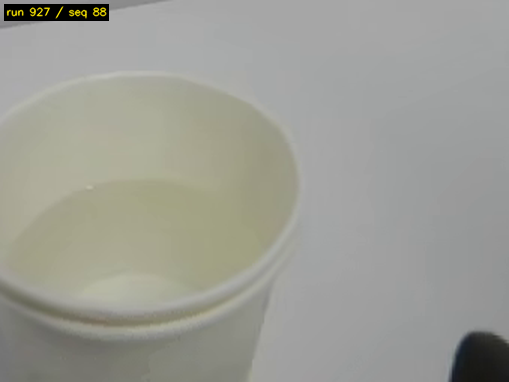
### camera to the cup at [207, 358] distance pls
13.9 cm

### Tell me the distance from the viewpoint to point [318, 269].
24.6 cm

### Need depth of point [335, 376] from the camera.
21.4 cm

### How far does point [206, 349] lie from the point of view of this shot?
13.5 cm

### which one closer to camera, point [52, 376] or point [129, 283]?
Point [52, 376]

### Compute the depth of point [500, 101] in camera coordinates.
33.7 cm

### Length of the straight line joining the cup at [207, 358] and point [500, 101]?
24.1 cm

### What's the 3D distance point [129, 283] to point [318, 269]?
6.4 cm

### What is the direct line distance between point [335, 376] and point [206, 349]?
8.8 cm

